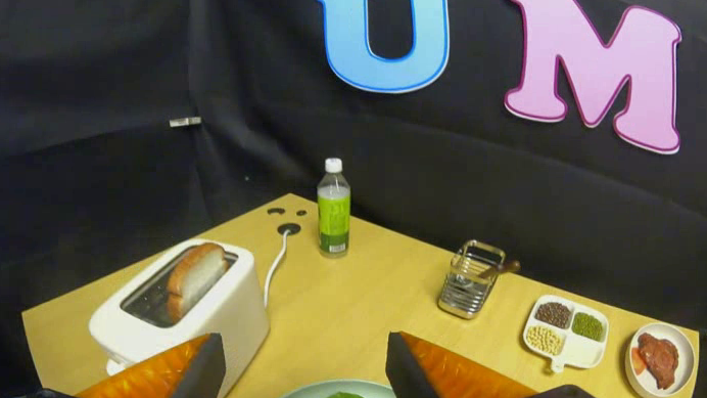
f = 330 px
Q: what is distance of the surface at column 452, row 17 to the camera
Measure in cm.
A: That's 51 cm.
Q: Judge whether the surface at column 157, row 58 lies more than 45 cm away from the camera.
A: Yes.
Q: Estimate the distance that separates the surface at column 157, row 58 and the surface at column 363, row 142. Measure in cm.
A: approx 69 cm
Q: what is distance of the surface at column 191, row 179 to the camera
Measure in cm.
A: 101 cm from the camera.
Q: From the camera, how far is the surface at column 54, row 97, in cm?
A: 57 cm, roughly.
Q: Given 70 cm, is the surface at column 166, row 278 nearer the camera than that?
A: Yes.
